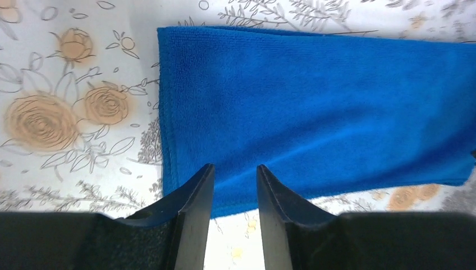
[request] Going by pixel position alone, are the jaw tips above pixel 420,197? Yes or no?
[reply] Yes.
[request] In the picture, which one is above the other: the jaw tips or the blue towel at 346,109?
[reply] In the picture, the blue towel at 346,109 is above the jaw tips.
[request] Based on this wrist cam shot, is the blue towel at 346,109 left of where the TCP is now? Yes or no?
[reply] No.
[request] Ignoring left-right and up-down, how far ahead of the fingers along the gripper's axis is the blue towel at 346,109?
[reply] Still 0.071 meters.
